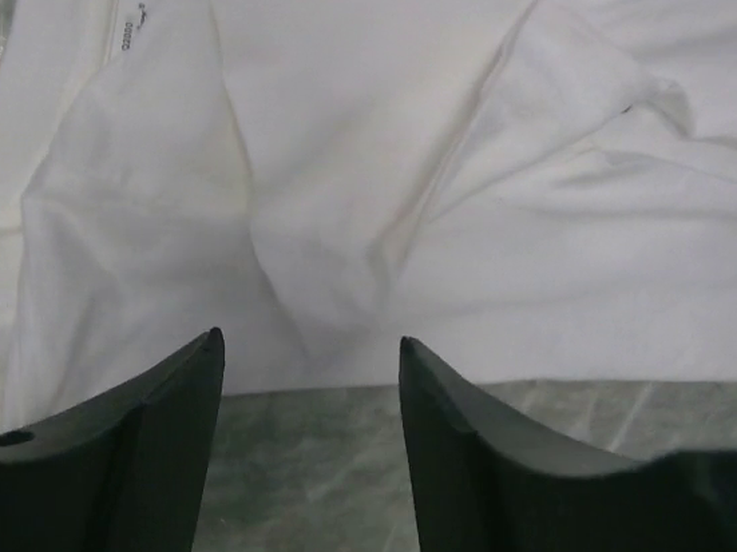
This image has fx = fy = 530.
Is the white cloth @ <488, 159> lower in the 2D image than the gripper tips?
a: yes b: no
b
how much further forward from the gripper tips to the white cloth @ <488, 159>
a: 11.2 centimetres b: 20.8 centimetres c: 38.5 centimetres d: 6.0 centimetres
a
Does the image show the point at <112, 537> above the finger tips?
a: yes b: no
b
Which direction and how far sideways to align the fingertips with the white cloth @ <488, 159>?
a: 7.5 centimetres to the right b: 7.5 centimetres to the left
a
